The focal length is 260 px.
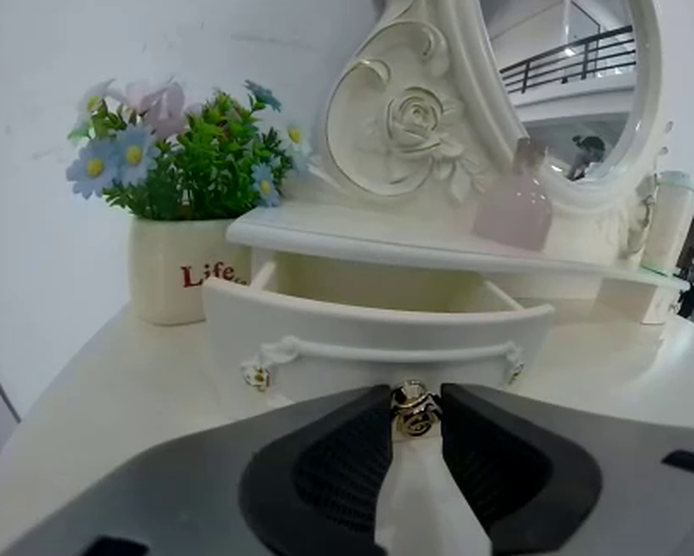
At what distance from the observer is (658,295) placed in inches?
8.96

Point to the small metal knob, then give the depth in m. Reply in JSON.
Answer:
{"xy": [414, 414], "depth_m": 0.099}

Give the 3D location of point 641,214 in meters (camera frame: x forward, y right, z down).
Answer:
(0.267, 0.531, -0.112)

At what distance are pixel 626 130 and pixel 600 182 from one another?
0.538ft

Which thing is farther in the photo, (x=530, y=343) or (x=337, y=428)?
(x=530, y=343)

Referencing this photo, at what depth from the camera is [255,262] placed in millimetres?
156

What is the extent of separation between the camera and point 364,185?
0.241 meters

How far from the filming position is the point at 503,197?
0.195 metres

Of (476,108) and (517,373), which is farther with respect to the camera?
(476,108)

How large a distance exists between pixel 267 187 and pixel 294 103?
0.402 feet

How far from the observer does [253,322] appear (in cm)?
11.0

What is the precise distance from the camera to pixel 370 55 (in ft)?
0.637

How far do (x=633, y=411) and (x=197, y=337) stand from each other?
345mm

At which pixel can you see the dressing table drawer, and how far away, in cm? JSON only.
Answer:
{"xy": [373, 332], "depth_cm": 10.2}

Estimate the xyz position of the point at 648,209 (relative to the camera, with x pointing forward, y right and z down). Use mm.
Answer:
(252, 535, -120)

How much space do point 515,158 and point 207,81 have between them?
1.056ft

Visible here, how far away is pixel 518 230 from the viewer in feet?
0.630

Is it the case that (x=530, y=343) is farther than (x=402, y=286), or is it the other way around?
(x=402, y=286)

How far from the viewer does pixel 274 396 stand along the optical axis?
118 mm
